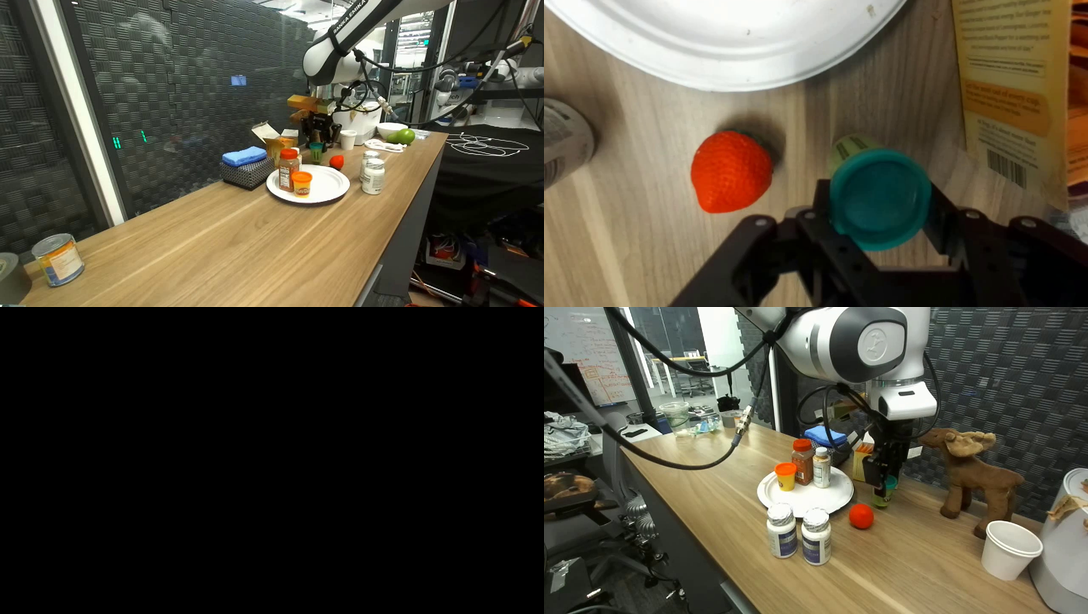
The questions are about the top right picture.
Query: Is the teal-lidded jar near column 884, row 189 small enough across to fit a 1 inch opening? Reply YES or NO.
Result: NO
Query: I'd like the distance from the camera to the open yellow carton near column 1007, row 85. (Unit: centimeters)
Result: approximately 15.0 centimeters
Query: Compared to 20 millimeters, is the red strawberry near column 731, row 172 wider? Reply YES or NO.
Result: YES
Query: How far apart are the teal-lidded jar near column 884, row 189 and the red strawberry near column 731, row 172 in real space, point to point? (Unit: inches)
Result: approximately 3.1 inches
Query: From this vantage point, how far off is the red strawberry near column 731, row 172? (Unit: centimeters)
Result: approximately 16.0 centimeters
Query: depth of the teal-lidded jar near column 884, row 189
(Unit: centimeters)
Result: approximately 15.0 centimeters
